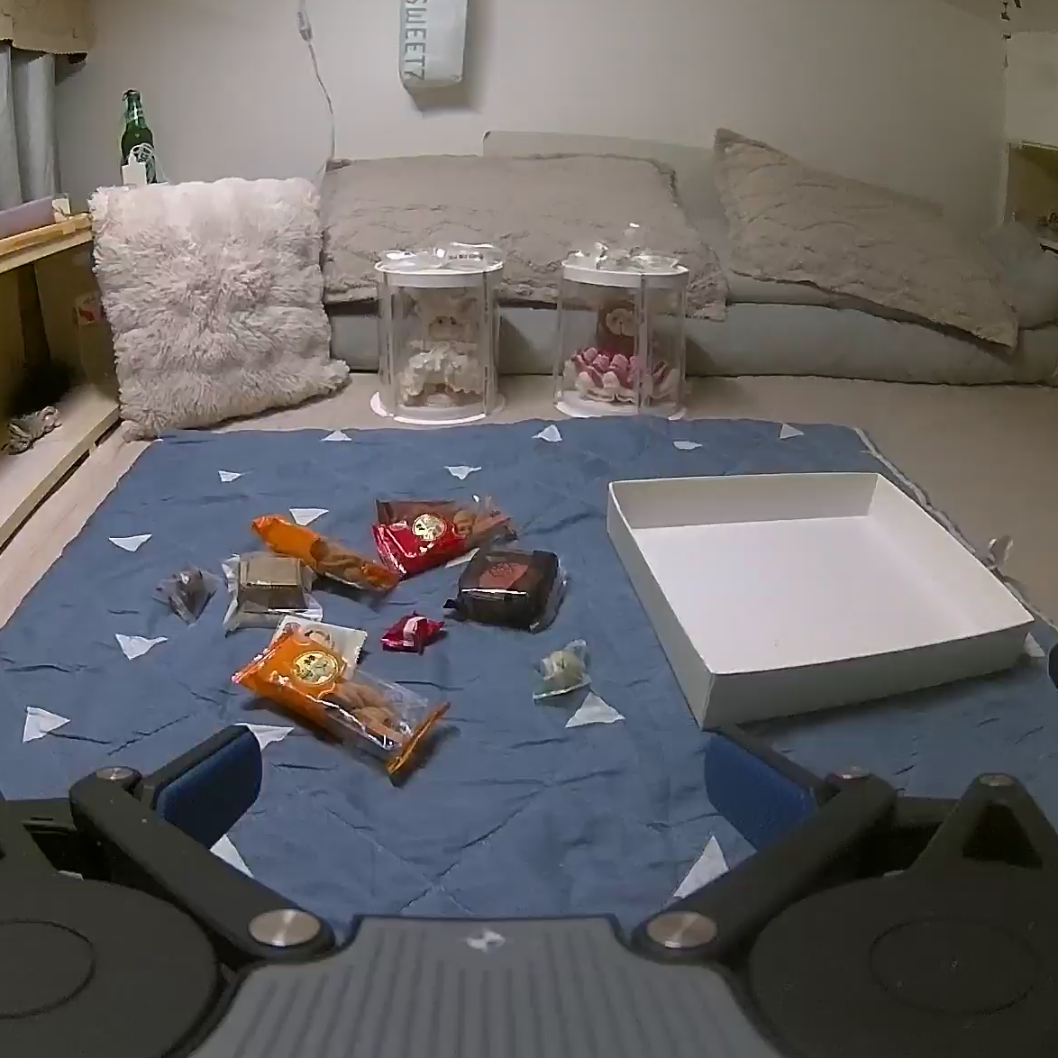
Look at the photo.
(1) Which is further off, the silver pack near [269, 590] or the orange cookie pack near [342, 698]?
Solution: I'd go with the silver pack.
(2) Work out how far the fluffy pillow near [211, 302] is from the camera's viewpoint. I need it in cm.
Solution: About 77.8cm from the camera.
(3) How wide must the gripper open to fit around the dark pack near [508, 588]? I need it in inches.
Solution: Around 3.1in across.
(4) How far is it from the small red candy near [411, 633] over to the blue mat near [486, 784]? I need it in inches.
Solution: Best guess: 5.7in.
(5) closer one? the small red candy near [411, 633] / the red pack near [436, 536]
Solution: I'd say the small red candy.
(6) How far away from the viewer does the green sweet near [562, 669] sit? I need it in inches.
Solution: It's about 17.7in away.
